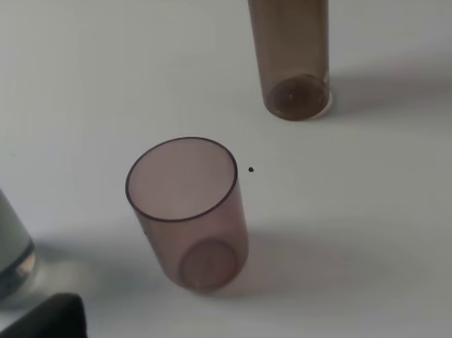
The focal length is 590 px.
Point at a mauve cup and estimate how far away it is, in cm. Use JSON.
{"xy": [184, 196], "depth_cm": 40.3}
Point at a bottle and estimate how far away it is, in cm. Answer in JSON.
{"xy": [292, 29], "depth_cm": 46.2}
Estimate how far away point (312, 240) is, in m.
0.436
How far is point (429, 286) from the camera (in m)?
0.407
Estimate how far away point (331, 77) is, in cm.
58.2
